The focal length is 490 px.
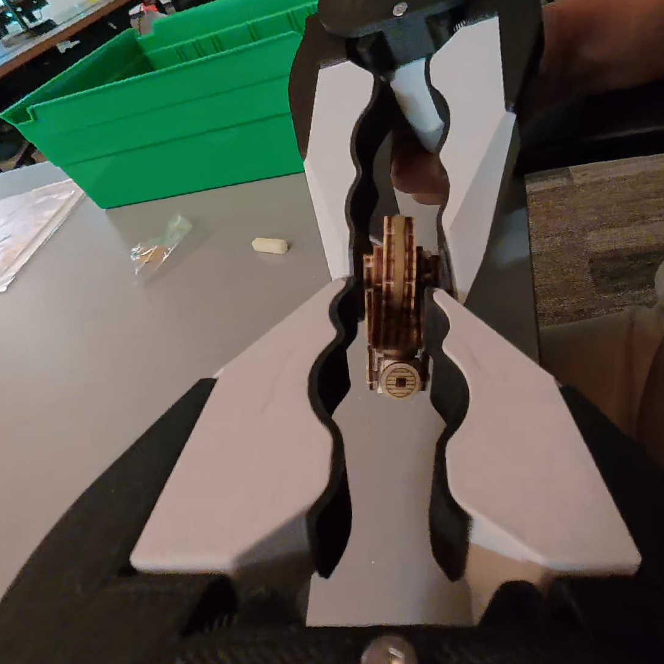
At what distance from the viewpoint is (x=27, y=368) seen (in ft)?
1.178

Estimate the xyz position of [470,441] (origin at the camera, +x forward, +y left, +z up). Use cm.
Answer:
(7.9, -2.4, -1.8)

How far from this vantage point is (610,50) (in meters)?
0.273

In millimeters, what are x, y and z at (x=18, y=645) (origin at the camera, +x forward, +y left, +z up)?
(61, 34, -35)

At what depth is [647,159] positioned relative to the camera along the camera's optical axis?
4.494ft

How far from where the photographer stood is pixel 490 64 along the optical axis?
0.509ft

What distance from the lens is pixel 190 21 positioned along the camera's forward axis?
21.38 inches

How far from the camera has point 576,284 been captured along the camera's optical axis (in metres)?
1.155

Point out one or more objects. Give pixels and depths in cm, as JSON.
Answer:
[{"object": "green bin", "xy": [170, 123], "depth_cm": 40.9}, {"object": "grey table", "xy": [81, 356], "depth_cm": 34.5}]

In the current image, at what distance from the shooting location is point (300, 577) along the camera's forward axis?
72 millimetres

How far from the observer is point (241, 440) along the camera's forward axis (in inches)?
3.32

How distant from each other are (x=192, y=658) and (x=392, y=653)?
0.82 inches
